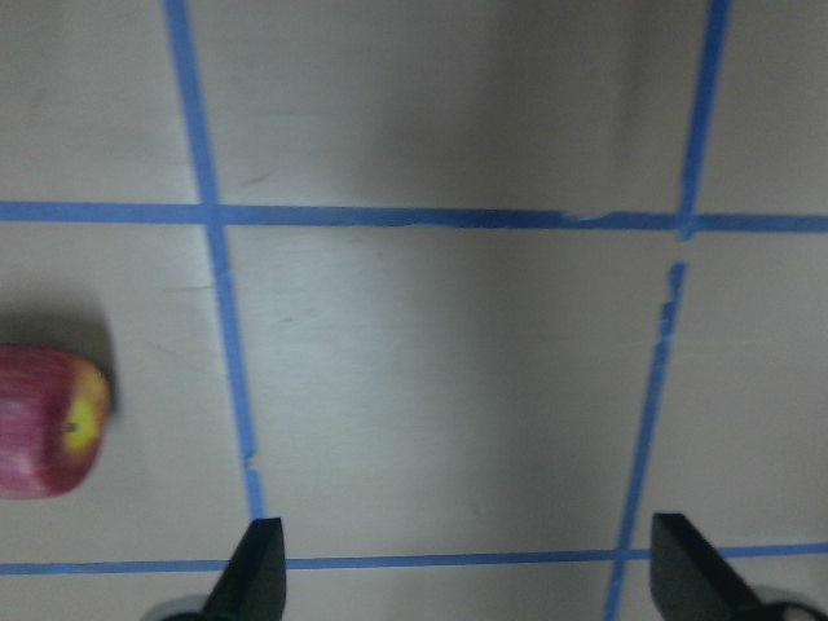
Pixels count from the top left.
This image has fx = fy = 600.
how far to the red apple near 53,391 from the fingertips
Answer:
about 235 mm
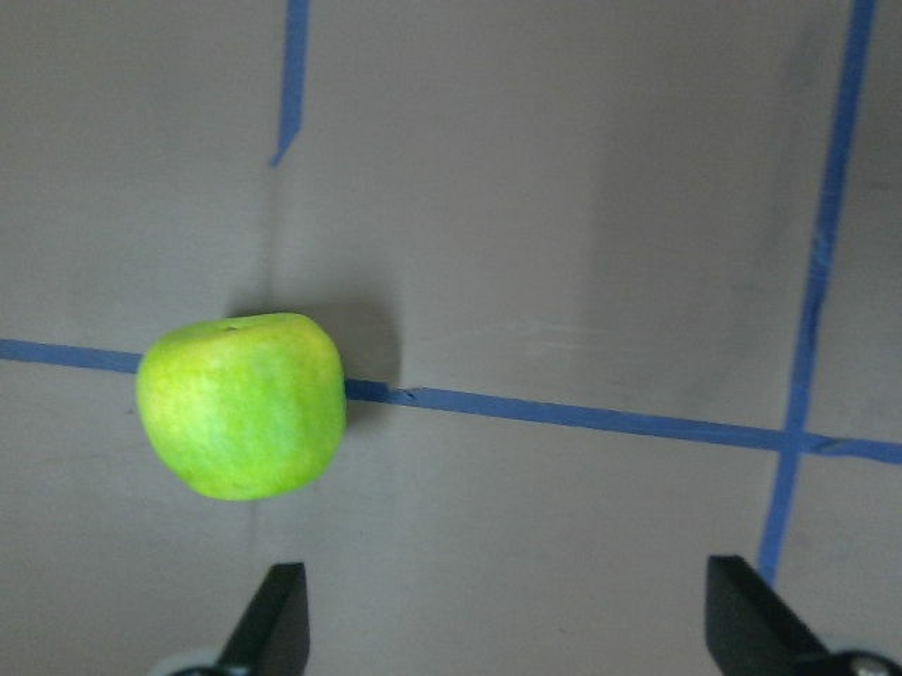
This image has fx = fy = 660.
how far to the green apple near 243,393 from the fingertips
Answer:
about 135 mm
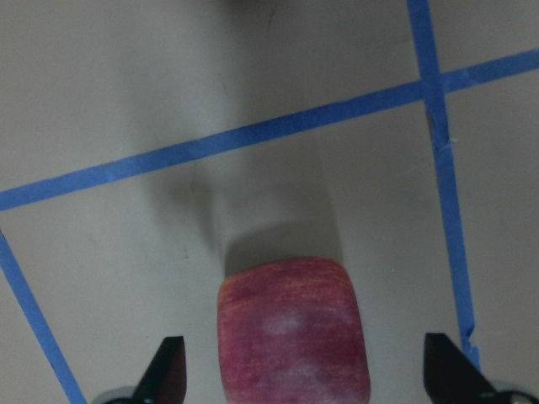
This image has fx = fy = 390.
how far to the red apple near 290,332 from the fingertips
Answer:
about 19 mm
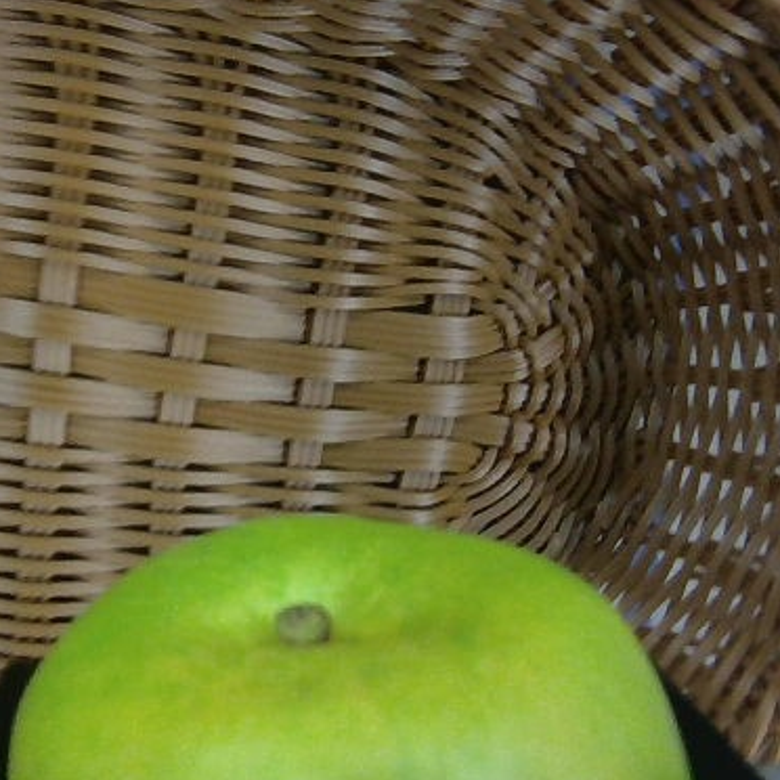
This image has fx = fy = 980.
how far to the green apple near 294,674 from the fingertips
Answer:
about 29 mm
